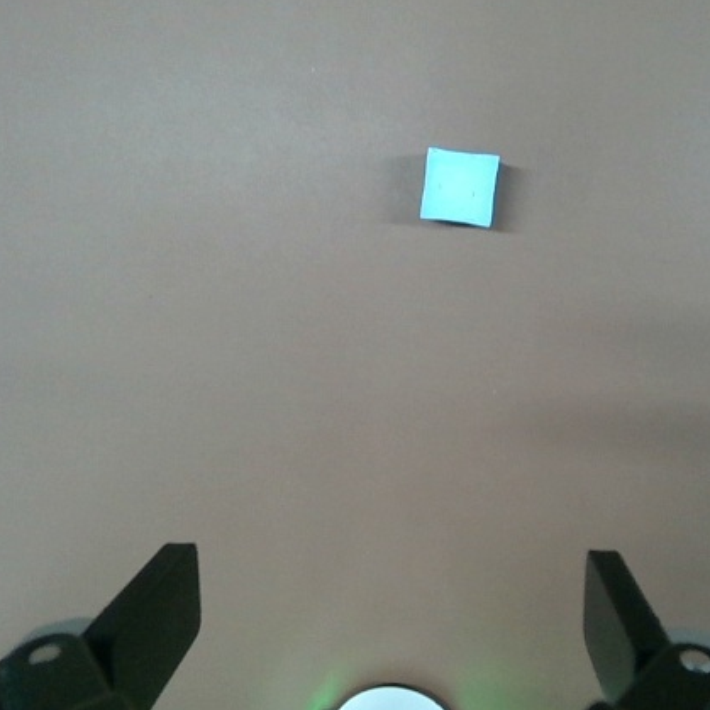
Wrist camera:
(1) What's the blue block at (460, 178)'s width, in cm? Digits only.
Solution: 5.9
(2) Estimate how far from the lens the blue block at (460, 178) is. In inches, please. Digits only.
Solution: 21.8
